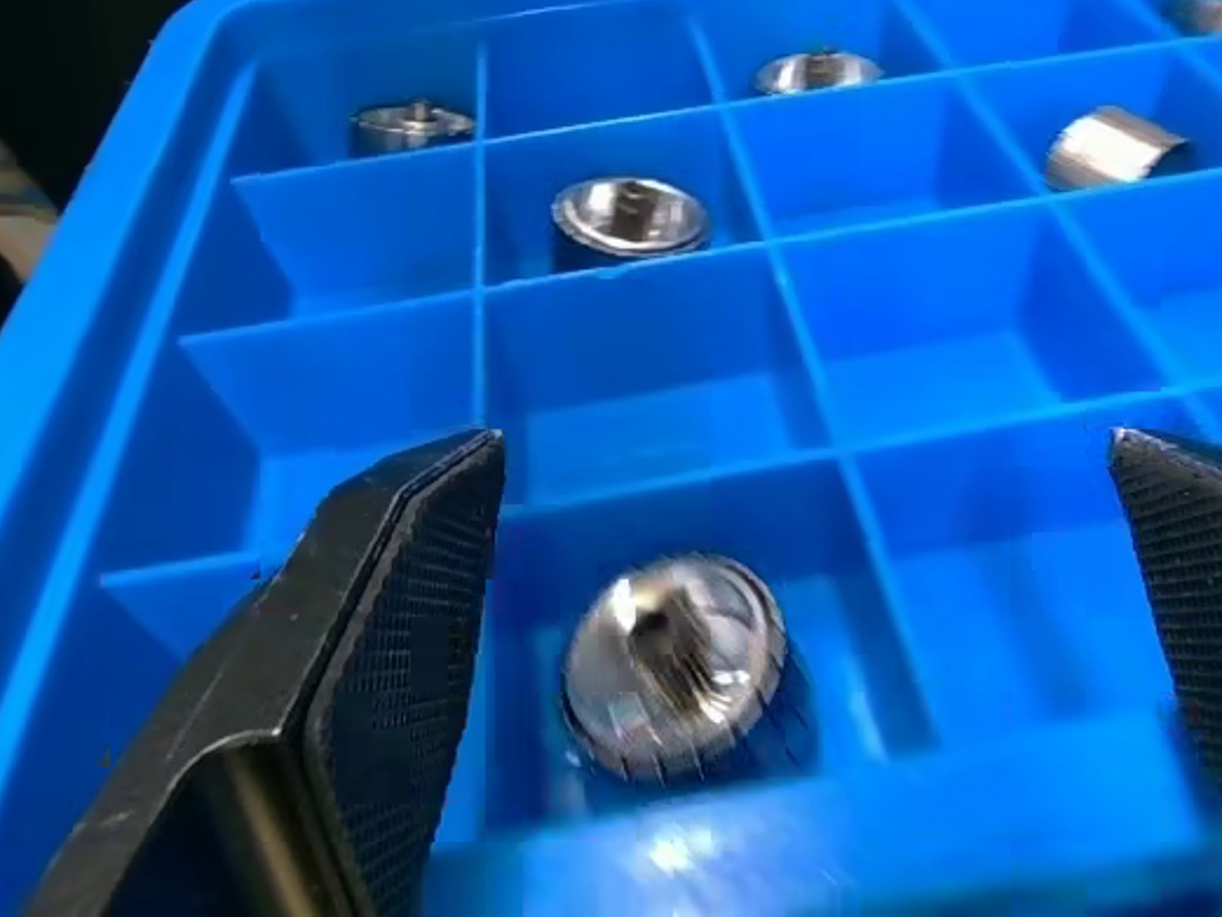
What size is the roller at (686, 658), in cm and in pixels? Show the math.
Actual size ≈ 3.3 cm
Edge pixels: (566, 714), (779, 617)
Size in pixels = √((779 - 566)² + (714 - 617)²) = 234 px
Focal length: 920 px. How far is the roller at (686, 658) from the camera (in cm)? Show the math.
Distance = focal length · actual size / size in pixels = 920 · 3.3 / 234 = 13.0 cm
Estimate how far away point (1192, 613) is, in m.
0.09
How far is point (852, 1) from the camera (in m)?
0.23
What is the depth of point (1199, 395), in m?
0.14
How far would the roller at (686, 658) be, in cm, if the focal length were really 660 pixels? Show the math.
Distance = focal length · actual size / size in pixels = 660 · 3.3 / 234 = 9.3 cm
